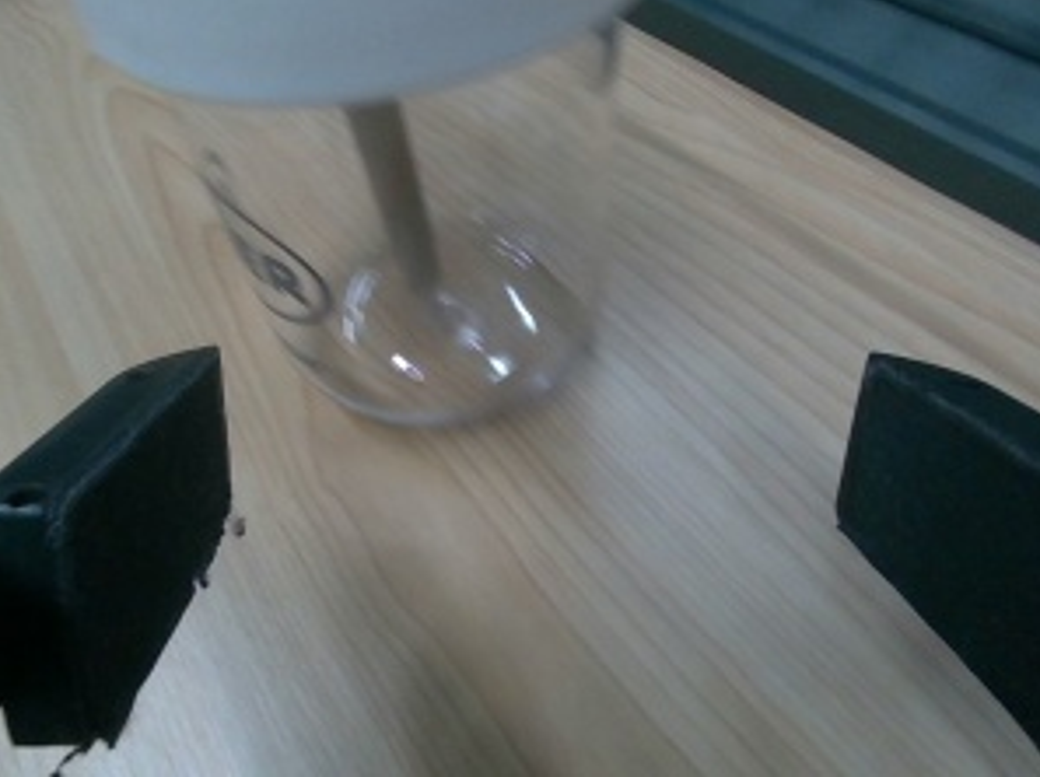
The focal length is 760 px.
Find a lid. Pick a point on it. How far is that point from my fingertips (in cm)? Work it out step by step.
Where the fingertips would meet: pixel (517, 400), depth ≈ 11.2 cm
Lid: pixel (250, 19), depth ≈ 7.9 cm
Forward = object depth − fingertip depth = 7.9 − 11.2 = -3.3 cm
Right of the fingertips ≈ -3.0 cm
Down from the fingertips ≈ -4.2 cm
Distance = √(forward² + right² + down²) = √((-3.3)² + (-3.0)² + (-4.2)²) = 6.1 cm
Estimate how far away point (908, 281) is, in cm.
17.0
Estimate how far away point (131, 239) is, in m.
0.207
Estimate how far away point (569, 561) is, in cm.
13.9
